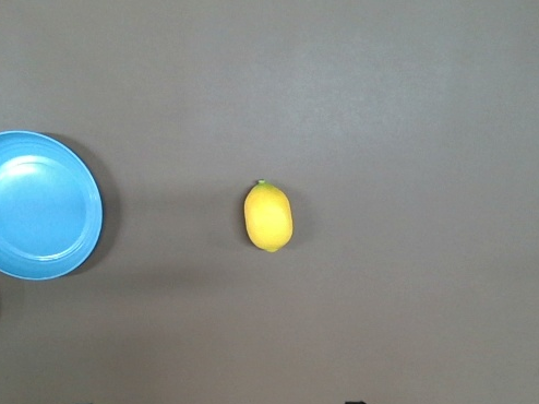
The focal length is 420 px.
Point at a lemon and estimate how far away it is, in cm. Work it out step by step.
Location: (266, 204)
Edge pixels: (268, 182), (268, 251)
Span in the image = 251 - 182 = 69 px
True span ≈ 8.9 cm
Depth = focal length · true span / span in the image = 420 · 8.9 / 69 = 54.2 cm
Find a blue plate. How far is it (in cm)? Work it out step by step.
Location: (24, 193)
Edge pixels: (27, 131), (27, 278)
Span in the image = 278 - 131 = 147 px
True span ≈ 20.3 cm
Depth = focal length · true span / span in the image = 420 · 20.3 / 147 = 58.0 cm
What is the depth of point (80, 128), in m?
0.564
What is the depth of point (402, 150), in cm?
56.5
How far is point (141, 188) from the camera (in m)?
0.583
